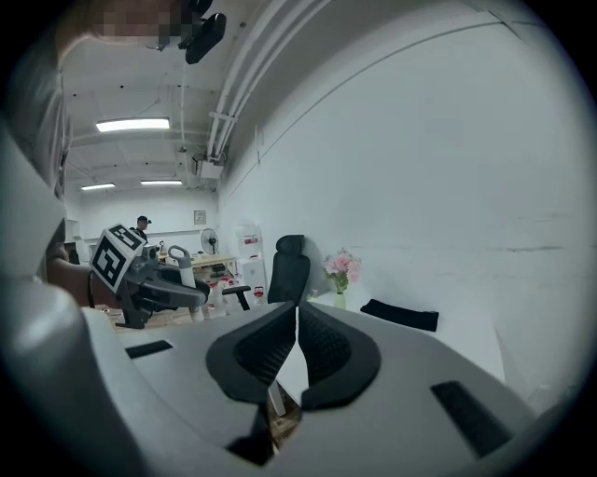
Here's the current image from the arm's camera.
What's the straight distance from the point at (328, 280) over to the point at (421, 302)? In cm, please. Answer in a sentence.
The 3D distance between the point at (328, 280) and the point at (421, 302) comes to 57.4 cm.

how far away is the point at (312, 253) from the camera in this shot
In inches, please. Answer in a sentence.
The point at (312, 253) is at a depth of 41.2 in.

